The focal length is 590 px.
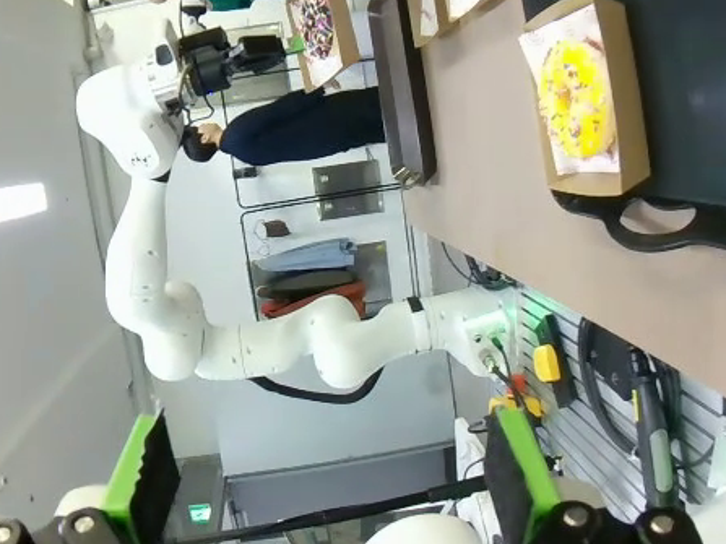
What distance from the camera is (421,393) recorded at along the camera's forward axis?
459.5cm

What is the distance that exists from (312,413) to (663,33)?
4.390 metres

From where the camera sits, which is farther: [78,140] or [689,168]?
[78,140]

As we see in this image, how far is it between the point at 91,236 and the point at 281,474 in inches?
92.82

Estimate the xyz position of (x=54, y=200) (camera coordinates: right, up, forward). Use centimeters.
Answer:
(-188.2, 43.4, 324.8)

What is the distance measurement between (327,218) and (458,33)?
3.735 m

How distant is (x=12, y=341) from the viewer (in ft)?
8.163

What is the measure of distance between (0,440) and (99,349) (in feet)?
4.765

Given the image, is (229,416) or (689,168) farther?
(229,416)

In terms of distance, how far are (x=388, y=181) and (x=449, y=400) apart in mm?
1799

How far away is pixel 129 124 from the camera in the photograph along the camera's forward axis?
77.9 centimetres

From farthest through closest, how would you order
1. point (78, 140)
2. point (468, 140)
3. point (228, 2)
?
point (78, 140)
point (228, 2)
point (468, 140)

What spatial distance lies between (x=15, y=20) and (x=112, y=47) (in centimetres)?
130.0

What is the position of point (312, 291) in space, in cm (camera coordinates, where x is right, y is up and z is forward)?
(-37.5, -14.7, 440.2)

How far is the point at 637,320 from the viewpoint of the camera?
43.7 cm

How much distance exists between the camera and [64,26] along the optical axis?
11.775 ft

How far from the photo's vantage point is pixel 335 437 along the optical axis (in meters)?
4.546

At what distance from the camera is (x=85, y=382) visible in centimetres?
329.5

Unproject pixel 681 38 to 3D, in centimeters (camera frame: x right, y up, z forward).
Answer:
(20.2, 14.4, 31.3)

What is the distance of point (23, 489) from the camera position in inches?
89.97

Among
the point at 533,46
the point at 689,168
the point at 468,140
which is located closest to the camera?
the point at 689,168

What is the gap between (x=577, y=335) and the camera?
33.75 inches

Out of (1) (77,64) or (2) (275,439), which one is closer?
(1) (77,64)
